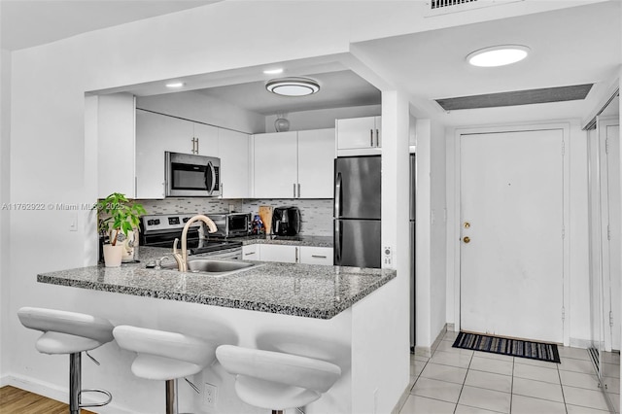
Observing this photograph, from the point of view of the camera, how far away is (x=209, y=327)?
234cm

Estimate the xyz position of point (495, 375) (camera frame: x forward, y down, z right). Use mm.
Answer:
(3475, 1333, 1456)

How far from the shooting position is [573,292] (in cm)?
421

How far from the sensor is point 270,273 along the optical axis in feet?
8.36

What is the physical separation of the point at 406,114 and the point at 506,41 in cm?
104

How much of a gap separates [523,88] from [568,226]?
76.7 inches

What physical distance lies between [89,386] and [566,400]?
317 cm

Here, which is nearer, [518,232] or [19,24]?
[19,24]

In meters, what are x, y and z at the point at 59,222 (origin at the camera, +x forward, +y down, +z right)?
(2.99, 0.10, -1.71)

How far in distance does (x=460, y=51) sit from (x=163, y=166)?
2661 millimetres

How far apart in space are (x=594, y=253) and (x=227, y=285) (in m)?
3.19

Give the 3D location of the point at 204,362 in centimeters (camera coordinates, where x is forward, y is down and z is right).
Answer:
(200, 71, -48)

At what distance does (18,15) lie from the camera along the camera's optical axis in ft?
8.34

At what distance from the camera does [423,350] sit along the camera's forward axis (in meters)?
3.90

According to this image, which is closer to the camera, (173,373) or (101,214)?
(173,373)

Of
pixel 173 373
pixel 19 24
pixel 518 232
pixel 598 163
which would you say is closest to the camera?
pixel 173 373

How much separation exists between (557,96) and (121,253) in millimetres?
3308

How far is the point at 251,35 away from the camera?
7.45 ft

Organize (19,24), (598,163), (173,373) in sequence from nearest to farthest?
(173,373) < (19,24) < (598,163)

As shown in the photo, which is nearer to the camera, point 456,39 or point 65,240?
point 456,39

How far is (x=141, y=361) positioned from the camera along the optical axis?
2057 millimetres

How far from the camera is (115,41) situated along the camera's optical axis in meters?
2.73

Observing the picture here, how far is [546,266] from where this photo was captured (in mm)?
4293
